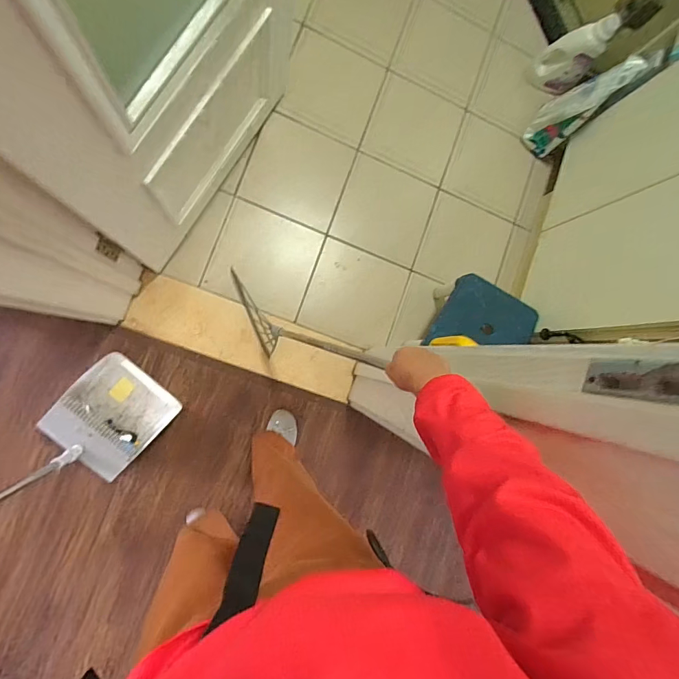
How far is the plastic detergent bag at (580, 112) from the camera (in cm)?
121.9
